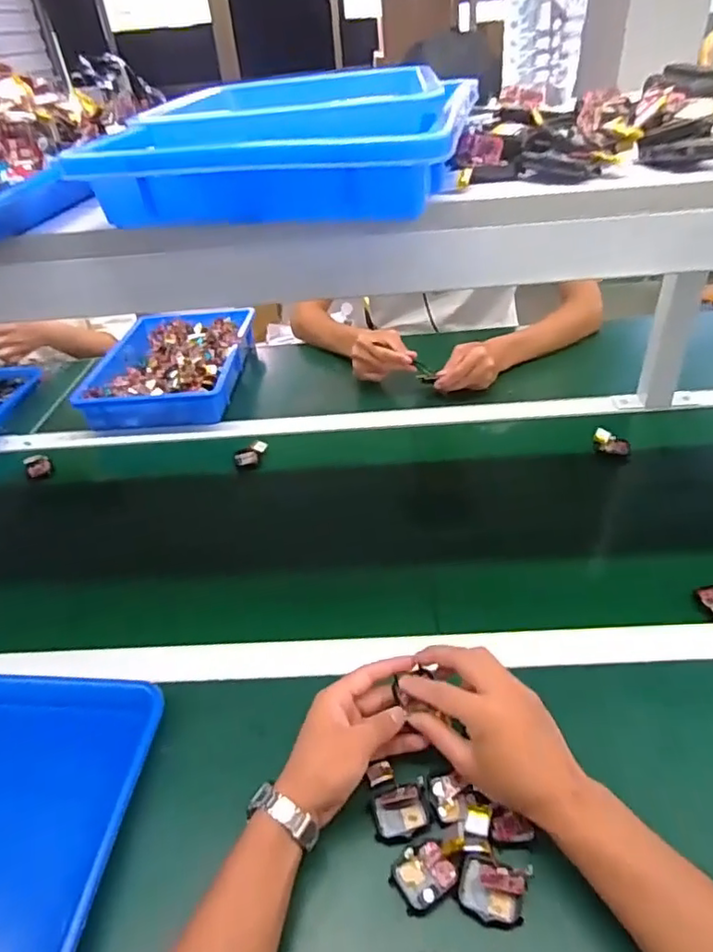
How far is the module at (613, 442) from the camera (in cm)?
84.7
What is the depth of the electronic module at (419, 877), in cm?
44.2
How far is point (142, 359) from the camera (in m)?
1.076
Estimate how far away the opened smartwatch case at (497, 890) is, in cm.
42.7
